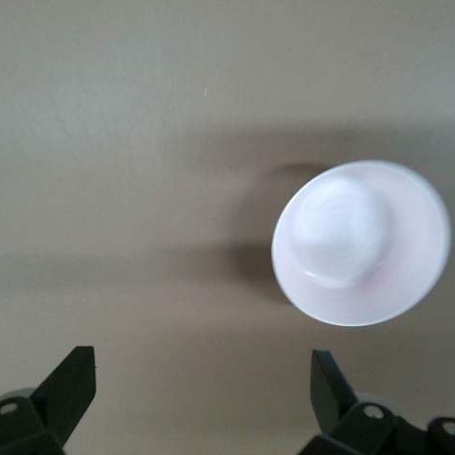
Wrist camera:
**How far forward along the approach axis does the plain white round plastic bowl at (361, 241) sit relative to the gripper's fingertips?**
Around 0.129 meters forward.

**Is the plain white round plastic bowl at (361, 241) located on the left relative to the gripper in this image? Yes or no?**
No.

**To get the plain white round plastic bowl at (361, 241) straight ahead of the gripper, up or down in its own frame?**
Move the gripper up.

